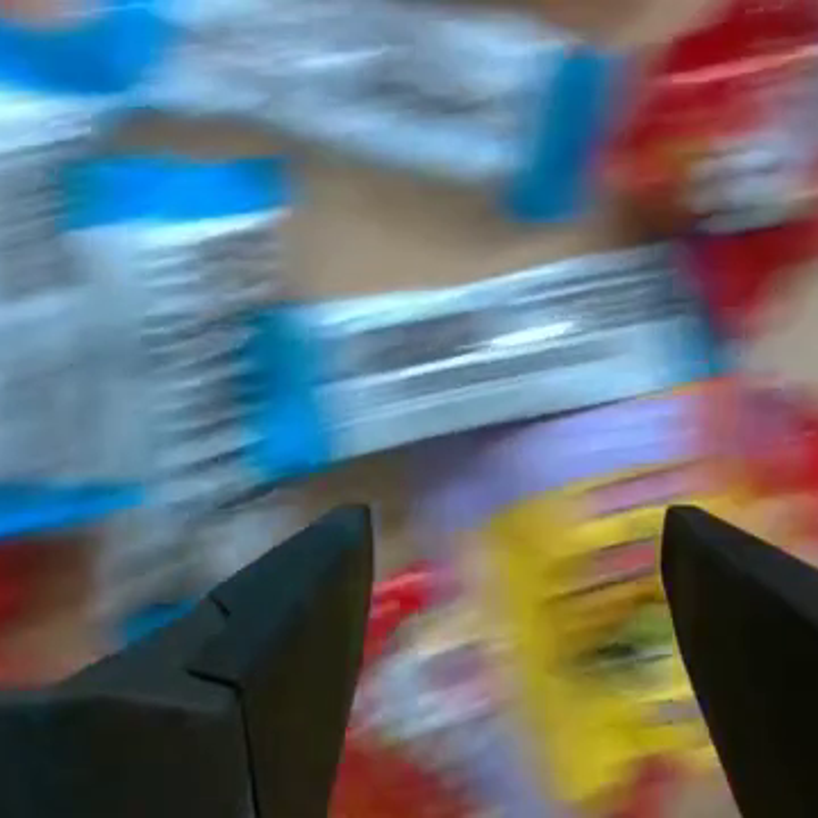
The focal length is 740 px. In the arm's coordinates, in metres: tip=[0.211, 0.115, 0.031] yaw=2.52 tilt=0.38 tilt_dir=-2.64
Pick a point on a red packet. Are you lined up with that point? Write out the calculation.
Red packet: at (730, 82)
Spot straight below the gripper: (475, 508)
Error right in the picture ≈ 0.044 m
Error up in the picture ≈ 0.081 m
Picture right, in the arm's axes = (cos(yaw), sin(yaw)) = (cos(2.52), sin(2.52)) = (-0.813, 0.582)
Picture up, in the arm's axes = (-sin(yaw), cos(yaw)) = (-0.582, -0.813)
Move = error right · picture right + error up · picture up = 0.044 · (-0.813, 0.582) + 0.081 · (-0.582, -0.813) = (-0.083, -0.040) m
New position = tip + move = (0.211, 0.115) + (-0.083, -0.040) = (0.128, 0.075) m
Length of the move = √((-0.083)² + (-0.040)²) = 0.092 m
Lined up (within 0.02 m)? 0.092 ≥ 0.02, so no
